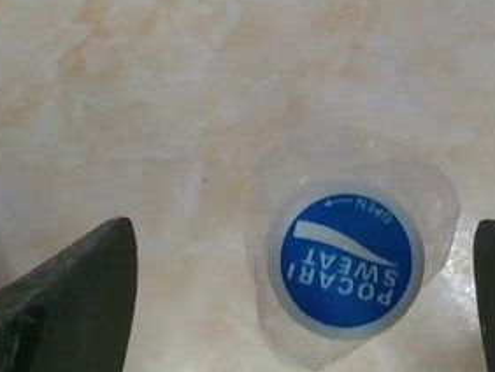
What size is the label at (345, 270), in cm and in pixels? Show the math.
Real size ≈ 2.5 cm
Opposite edges: (345, 193), (345, 330)
Apparent size = 330 − 193 = 137 px
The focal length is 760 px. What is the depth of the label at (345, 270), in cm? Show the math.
Depth = focal length × real size ÷ apparent size = 760 × 2.5 ÷ 137 = 13.9 cm
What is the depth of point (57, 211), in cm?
34.7
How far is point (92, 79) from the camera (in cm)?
35.4
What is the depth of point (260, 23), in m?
0.359
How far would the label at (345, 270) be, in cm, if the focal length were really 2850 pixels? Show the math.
Depth = focal length × real size ÷ apparent size = 2850 × 2.5 ÷ 137 = 52.0 cm
